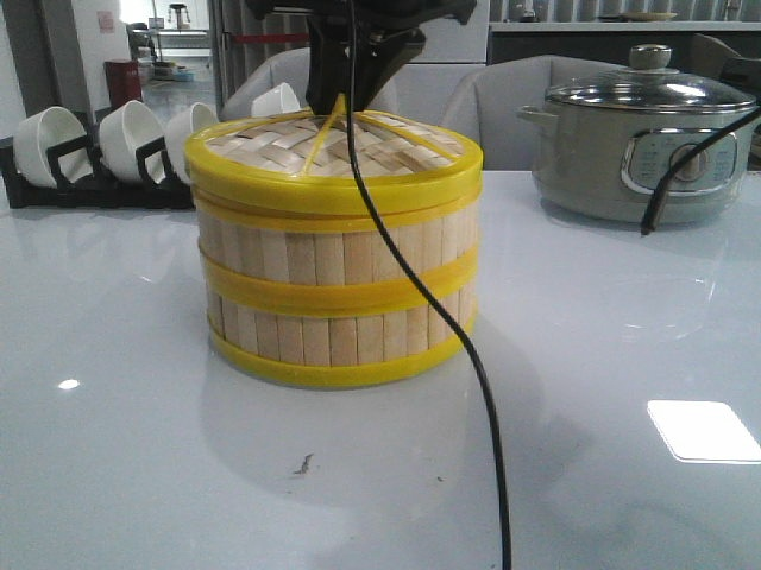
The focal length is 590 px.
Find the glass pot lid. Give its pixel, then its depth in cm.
(651, 82), 69.7 cm
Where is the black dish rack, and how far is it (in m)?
(180, 196), 0.759 m
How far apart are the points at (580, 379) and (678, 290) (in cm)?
19.8
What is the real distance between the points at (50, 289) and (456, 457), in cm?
42.8
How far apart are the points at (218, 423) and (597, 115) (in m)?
0.525
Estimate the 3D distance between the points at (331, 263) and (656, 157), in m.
0.439
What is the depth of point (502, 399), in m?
0.394
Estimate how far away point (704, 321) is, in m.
0.490
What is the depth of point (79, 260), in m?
0.624
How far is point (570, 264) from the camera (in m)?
0.601
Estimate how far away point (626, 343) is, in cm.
46.0
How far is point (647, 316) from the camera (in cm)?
50.0
